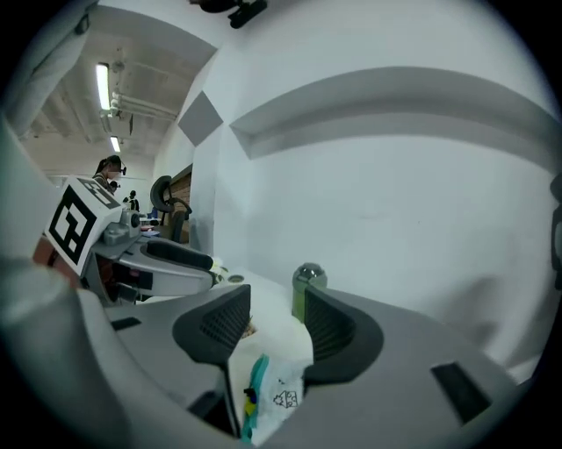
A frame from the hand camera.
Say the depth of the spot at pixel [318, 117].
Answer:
463 mm
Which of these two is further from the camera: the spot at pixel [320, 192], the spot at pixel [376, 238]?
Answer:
the spot at pixel [320, 192]
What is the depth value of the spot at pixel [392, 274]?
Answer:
349 mm
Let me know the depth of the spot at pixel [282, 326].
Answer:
288 mm
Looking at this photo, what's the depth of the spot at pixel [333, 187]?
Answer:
460 mm
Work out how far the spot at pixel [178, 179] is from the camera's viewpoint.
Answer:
1549 mm
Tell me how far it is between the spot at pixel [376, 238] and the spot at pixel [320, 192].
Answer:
261 mm
